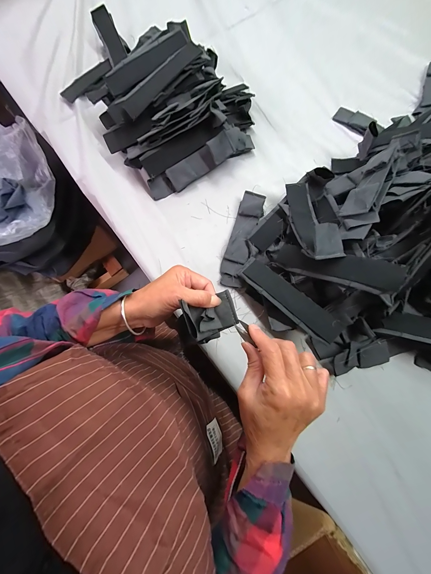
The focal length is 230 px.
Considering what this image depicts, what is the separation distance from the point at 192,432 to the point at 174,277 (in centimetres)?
22.5

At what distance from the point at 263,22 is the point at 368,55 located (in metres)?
0.284

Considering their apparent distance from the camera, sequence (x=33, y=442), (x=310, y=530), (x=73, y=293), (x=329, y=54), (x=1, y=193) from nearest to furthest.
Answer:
1. (x=33, y=442)
2. (x=73, y=293)
3. (x=310, y=530)
4. (x=329, y=54)
5. (x=1, y=193)

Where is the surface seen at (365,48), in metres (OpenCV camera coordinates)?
(0.382, -0.606, 0.574)

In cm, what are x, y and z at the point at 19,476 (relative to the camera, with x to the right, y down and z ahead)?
(-12.2, 11.8, 14.1)

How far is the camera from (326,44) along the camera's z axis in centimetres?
57.5

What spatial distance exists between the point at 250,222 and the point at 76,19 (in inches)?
29.03

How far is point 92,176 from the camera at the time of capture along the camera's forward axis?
0.497 metres

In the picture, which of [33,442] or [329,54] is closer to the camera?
[33,442]

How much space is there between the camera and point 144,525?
163mm

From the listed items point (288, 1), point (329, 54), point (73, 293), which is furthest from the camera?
point (288, 1)

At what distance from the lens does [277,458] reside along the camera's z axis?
226 millimetres

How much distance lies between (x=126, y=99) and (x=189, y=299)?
442 mm

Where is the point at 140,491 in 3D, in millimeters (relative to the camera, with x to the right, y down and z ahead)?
(-61, 168, 186)

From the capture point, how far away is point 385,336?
380 millimetres

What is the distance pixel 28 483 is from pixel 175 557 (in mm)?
118

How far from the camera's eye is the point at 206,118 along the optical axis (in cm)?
43.3

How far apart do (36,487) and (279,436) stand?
7.61 inches

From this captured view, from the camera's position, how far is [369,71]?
22.13 inches

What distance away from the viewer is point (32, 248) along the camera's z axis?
2.406 feet

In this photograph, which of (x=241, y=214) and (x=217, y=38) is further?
(x=217, y=38)

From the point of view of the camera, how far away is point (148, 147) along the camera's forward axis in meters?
0.446

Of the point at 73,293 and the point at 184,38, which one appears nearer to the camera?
the point at 73,293
